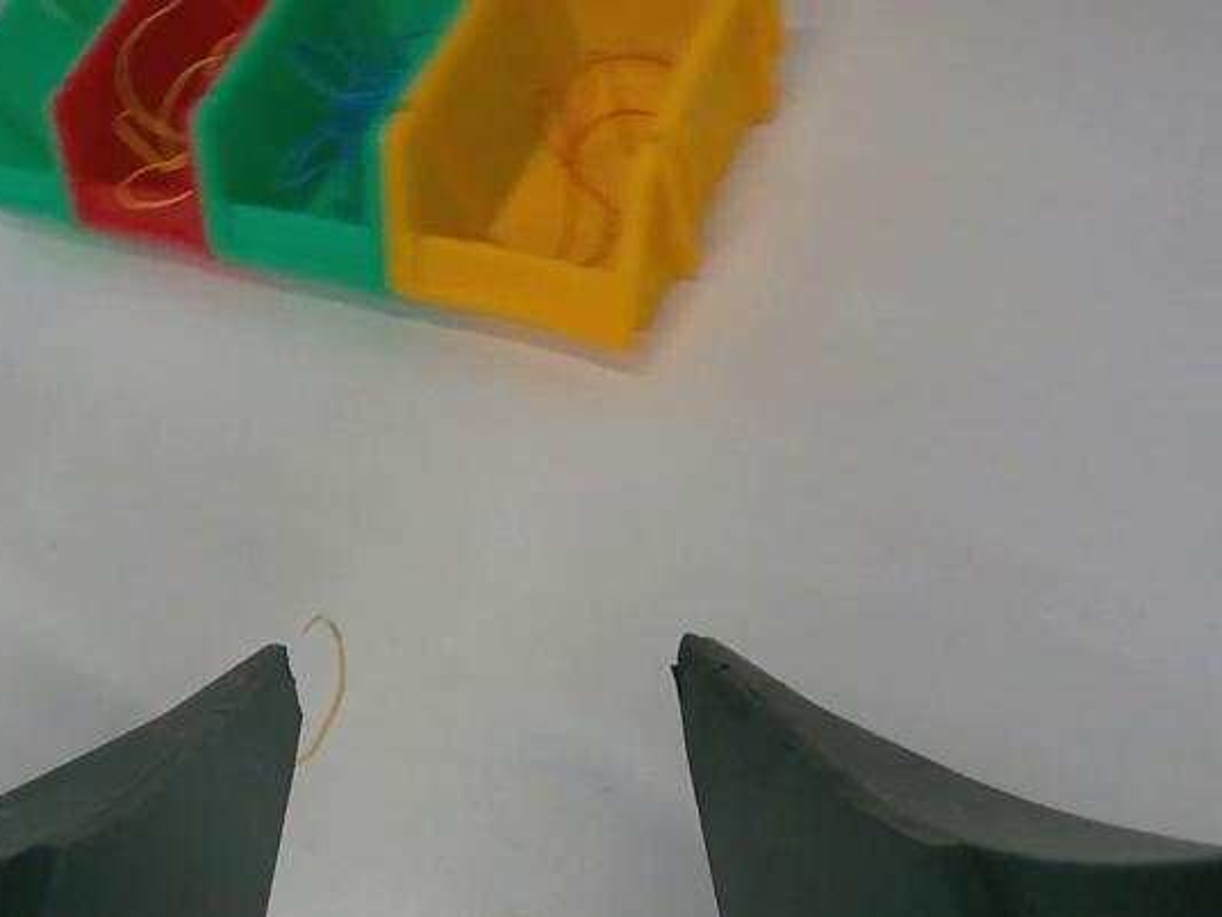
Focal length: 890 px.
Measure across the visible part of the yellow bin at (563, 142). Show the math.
True size ≈ 14.0 cm
Opposite edges: (385, 174), (722, 174)
Apparent size = 722 − 385 = 337 px
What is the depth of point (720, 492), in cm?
33.3
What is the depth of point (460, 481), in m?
0.379
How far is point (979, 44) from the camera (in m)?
0.370
